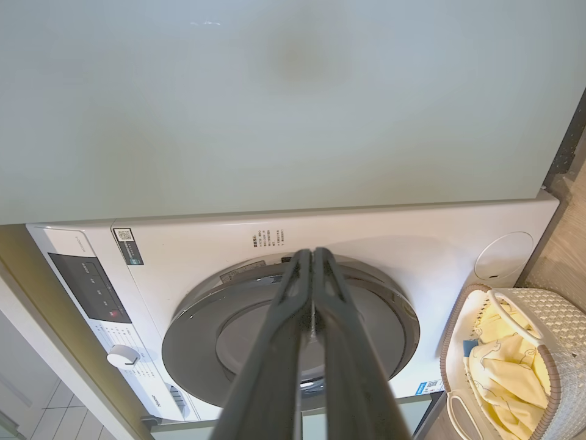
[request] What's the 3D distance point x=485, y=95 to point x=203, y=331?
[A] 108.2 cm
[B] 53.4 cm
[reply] [B] 53.4 cm
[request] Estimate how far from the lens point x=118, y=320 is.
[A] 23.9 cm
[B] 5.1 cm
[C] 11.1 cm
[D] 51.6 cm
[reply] [D] 51.6 cm
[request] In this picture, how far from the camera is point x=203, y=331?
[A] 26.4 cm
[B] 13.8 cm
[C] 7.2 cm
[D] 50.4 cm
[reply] [D] 50.4 cm
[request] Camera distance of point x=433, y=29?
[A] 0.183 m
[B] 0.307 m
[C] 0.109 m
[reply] [B] 0.307 m
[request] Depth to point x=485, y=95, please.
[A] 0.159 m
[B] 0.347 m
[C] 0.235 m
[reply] [B] 0.347 m
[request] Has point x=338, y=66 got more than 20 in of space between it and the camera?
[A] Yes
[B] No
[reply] [B] No
